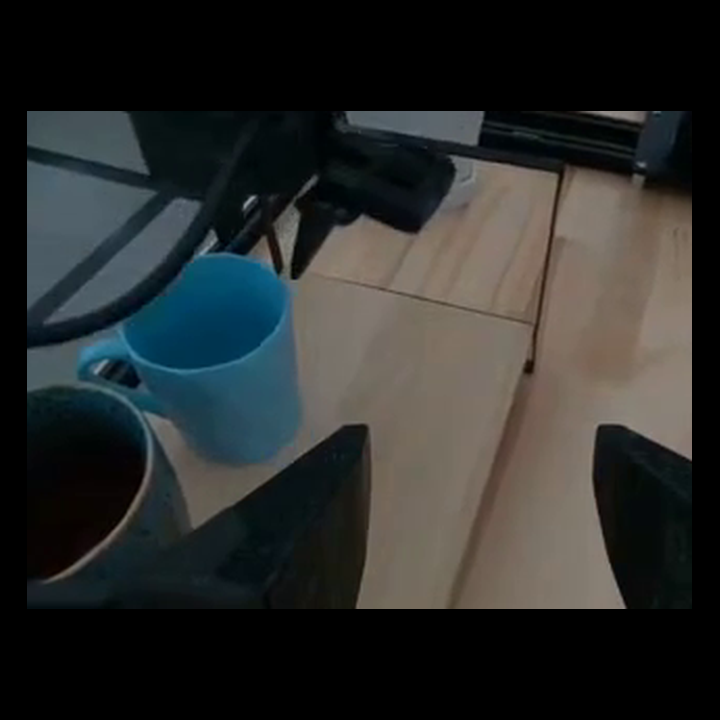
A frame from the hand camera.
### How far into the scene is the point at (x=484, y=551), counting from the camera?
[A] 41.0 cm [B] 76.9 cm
A

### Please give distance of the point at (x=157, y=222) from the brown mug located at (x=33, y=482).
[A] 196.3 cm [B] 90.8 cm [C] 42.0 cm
A

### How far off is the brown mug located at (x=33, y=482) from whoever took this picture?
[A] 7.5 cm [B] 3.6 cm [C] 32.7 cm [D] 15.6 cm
C

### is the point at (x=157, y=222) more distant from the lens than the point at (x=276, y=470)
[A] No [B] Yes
B

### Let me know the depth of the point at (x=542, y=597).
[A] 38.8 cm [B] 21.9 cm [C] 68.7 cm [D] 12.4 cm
A

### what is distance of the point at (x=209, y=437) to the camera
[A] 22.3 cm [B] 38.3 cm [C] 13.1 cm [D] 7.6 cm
B

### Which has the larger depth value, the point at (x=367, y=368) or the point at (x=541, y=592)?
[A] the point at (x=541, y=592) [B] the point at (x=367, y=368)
B

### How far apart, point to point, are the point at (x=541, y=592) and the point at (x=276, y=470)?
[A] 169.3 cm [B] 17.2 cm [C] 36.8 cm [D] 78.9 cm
B

